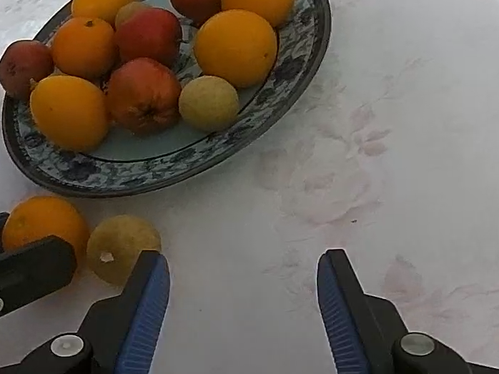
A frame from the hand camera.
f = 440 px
Side to side, the width of the red apple at x=143, y=92 is about 3.2 centimetres.
Of the small brownish-yellow round fruit at x=115, y=247 and the blue patterned plate, the one farther from the camera is the blue patterned plate.
The red apple at x=143, y=92 lies at roughly 17.4 centimetres from the camera.
